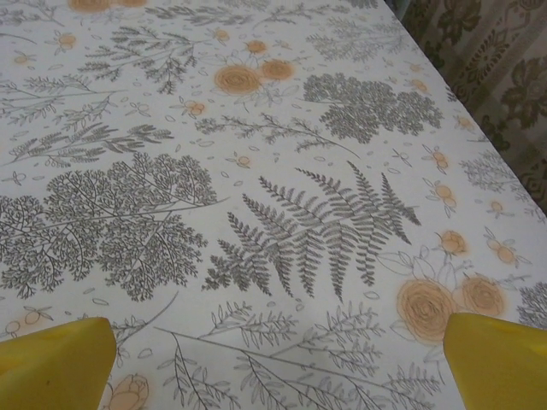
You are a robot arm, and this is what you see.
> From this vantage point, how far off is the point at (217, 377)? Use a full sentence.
The estimated depth of the point at (217, 377) from the camera is 17.1 cm.
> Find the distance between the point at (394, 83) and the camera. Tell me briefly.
The point at (394, 83) is at a depth of 32.8 cm.
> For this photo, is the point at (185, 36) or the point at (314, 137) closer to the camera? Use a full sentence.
Between the point at (185, 36) and the point at (314, 137), the one more in the foreground is the point at (314, 137).
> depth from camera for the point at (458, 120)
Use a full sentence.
The distance between the lens and the point at (458, 120) is 31.1 cm.
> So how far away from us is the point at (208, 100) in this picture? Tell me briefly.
The point at (208, 100) sits 28.0 cm from the camera.
